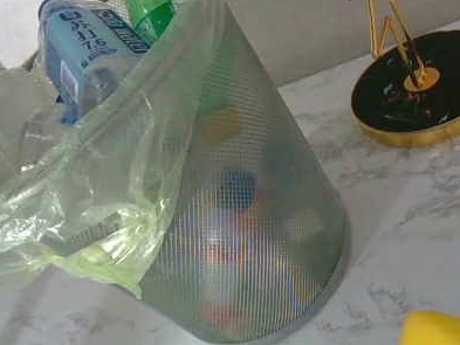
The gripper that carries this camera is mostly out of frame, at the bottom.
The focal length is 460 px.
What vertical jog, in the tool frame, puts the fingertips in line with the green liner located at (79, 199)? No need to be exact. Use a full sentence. In the end effector's frame, the vertical correction needed to align with the green liner located at (79, 199) is 59 mm down.
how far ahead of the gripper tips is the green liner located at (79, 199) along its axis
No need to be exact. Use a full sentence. Counting only the direction the gripper points, the green liner located at (79, 199) is ahead of the jaw tips by 155 mm.
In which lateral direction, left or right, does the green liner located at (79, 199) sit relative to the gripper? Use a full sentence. Horizontally, the green liner located at (79, 199) is offset from the gripper to the left.
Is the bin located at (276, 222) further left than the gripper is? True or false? False.
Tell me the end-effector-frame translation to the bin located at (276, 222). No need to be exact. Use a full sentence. The hand-frame displacement from the fingertips to the bin located at (276, 222) is 66 mm right, 113 mm down and 218 mm forward.
